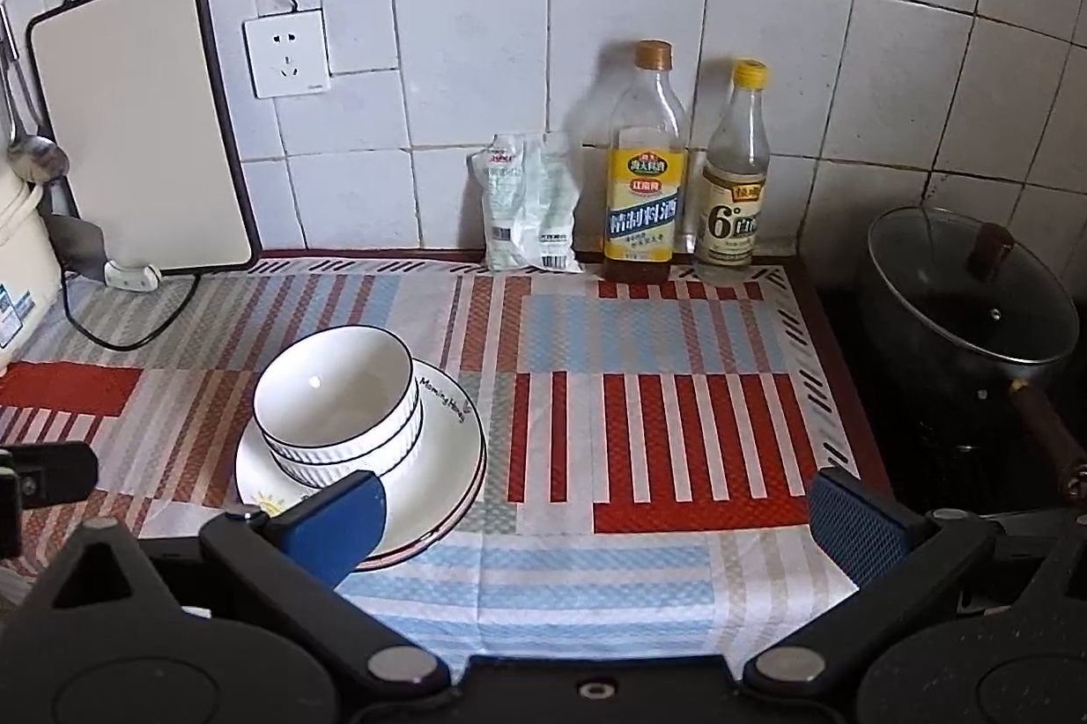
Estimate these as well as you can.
direction to move the pot located at (969, 323) to reach the large white bowl located at (338, 395), left or right: left
from the camera's view, the pot located at (969, 323) is, relative to the wall socket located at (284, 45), on the right.
With the yellow-labelled bottle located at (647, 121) as the reference, the wall socket lies to the left in the picture.
Considering only the image's vertical axis, the way the large white bowl located at (338, 395) lies from the wall socket is down.
In this shot, the vertical image direction of the yellow-labelled bottle with respect to the pot located at (969, 323) is up.
